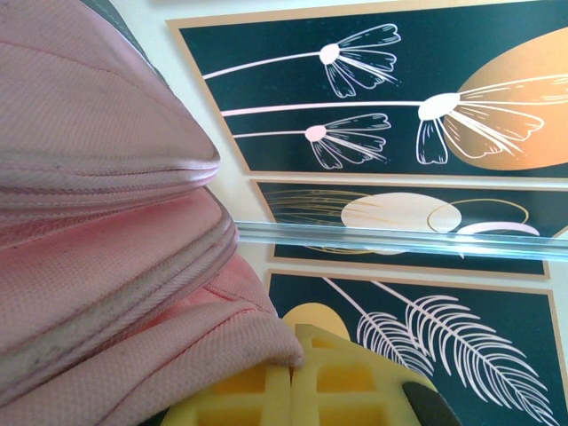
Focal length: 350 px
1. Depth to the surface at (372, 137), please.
522 millimeters
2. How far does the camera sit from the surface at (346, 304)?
818 millimeters
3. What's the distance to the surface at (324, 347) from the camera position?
79 millimeters
